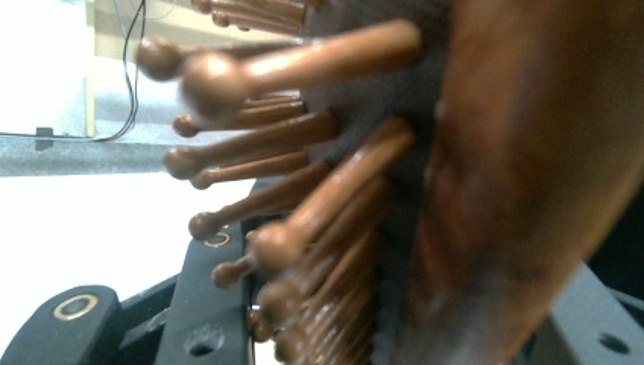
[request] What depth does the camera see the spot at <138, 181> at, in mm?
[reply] 304 mm
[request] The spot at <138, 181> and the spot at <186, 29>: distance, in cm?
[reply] 108.2 cm
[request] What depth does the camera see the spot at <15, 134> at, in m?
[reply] 1.142 m
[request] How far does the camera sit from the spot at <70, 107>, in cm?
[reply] 134.0 cm
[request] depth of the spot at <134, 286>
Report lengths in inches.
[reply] 8.2 in
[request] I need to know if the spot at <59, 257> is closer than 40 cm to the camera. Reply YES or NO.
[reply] YES
